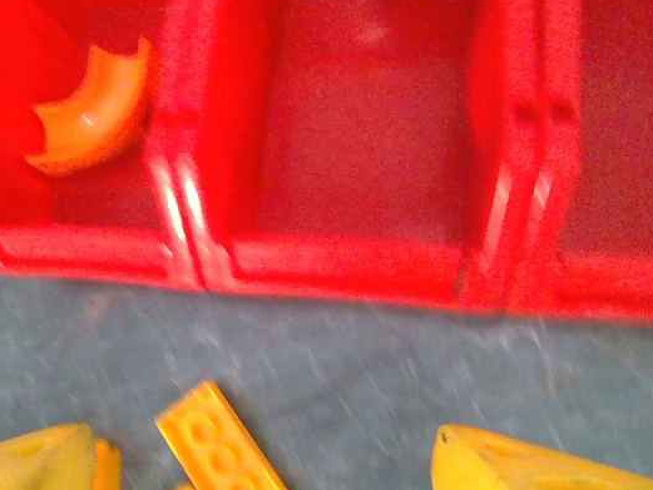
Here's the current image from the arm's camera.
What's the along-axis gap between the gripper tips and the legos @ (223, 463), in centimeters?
That'd be 8.8 cm.
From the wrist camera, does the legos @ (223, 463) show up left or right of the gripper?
My answer: left.
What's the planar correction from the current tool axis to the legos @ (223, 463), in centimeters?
Move the gripper 1.8 cm left and 10.2 cm down.
